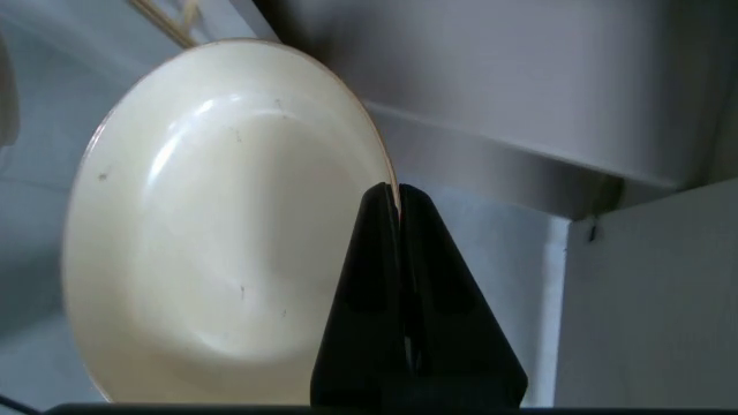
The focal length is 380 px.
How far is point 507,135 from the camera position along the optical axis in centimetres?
40.2

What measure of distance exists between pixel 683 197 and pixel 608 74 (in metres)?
0.142

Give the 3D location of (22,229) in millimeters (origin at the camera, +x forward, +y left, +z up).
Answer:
(568, 528, -35)

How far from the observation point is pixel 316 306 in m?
0.157

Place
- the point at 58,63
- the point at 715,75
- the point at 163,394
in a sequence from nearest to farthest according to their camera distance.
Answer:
the point at 163,394 < the point at 715,75 < the point at 58,63

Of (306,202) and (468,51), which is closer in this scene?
(306,202)

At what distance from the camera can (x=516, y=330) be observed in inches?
28.45

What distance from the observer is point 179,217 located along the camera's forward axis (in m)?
0.174

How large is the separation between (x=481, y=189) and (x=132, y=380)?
606 millimetres

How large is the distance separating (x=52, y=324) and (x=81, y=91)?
0.409 metres

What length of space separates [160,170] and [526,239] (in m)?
0.688

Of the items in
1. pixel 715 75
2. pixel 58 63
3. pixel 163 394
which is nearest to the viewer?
pixel 163 394

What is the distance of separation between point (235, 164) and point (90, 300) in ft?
0.273

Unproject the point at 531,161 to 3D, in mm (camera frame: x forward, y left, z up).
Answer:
(649, -280, 78)

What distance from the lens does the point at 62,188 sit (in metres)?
0.605

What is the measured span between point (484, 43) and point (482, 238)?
42.0 cm

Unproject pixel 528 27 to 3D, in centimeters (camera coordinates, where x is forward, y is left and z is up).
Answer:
(41.0, -17.5, 19.7)

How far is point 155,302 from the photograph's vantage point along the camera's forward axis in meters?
0.171

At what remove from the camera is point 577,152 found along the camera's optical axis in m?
0.386

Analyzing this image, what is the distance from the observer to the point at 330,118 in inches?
5.90

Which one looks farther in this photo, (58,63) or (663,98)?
(58,63)

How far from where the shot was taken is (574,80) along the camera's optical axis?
0.394 meters

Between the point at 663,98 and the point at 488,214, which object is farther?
the point at 488,214
